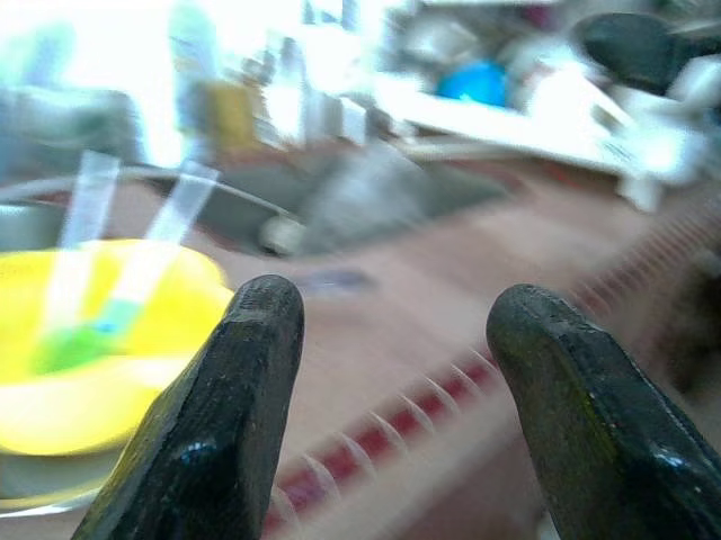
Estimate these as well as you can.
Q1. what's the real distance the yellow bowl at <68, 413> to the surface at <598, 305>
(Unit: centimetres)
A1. 36.5 centimetres

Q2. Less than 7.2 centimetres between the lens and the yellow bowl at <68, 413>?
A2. no

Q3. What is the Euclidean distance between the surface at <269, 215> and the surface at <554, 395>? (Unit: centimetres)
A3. 67.9 centimetres

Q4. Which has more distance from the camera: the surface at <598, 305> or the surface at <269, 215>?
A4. the surface at <269, 215>

